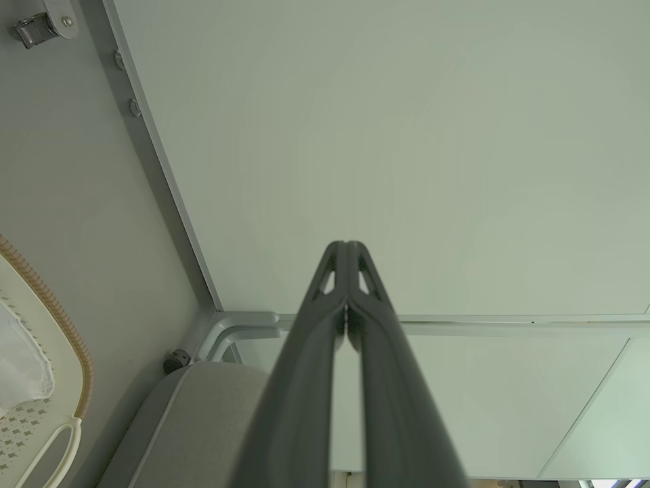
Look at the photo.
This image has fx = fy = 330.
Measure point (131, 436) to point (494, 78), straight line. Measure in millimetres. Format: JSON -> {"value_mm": 906}
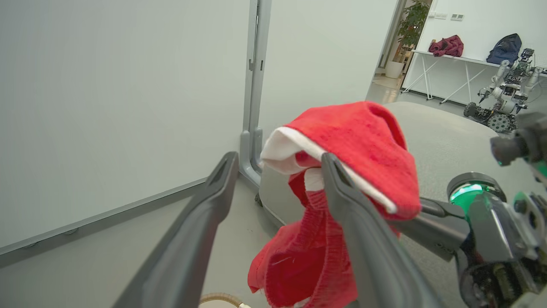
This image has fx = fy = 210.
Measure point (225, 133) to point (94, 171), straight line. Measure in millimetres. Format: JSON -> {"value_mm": 393}
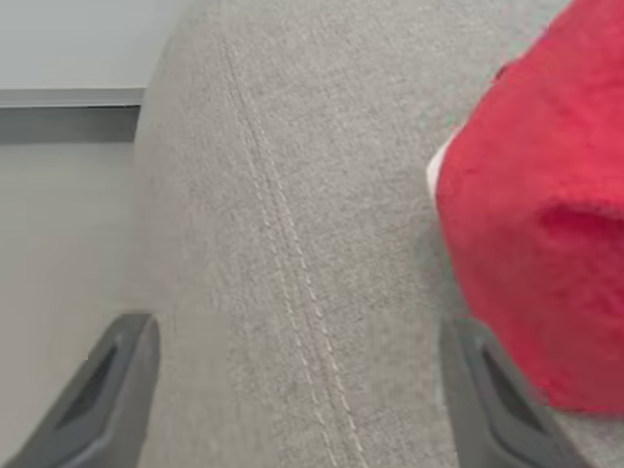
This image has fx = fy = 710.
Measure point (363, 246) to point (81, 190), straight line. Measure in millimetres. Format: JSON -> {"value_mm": 536}
